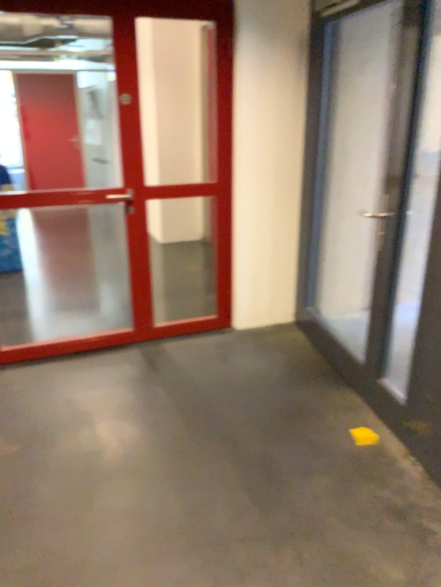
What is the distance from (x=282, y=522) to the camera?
198 cm

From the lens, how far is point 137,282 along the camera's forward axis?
3.35 m

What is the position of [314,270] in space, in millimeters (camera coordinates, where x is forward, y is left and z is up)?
(3590, -689, 120)

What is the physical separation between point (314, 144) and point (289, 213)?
0.50m

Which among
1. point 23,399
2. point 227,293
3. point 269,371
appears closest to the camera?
point 23,399

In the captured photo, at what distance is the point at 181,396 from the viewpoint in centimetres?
283

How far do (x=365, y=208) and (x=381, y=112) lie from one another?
66cm

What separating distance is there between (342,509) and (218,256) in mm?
1947

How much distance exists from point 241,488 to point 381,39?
9.40 ft

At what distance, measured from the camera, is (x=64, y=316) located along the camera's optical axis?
3.93m

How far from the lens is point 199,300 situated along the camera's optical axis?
4.33 metres

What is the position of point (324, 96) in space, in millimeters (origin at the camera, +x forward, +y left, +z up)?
(3205, -674, 1236)

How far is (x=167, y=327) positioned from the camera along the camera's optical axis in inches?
141

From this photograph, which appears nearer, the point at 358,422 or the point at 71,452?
the point at 71,452

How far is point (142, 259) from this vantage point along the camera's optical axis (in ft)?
10.9

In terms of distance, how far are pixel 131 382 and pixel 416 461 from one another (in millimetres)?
1608

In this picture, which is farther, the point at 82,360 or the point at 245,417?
the point at 82,360

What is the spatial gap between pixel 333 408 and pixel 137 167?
73.5 inches

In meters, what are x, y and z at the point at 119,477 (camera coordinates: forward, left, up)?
(2.22, 0.45, -0.85)

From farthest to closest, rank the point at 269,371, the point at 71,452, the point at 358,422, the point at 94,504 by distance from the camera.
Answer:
the point at 269,371 → the point at 358,422 → the point at 71,452 → the point at 94,504

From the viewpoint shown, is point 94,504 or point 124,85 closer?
point 94,504

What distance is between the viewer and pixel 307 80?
3203 mm

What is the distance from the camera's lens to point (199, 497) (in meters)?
2.11
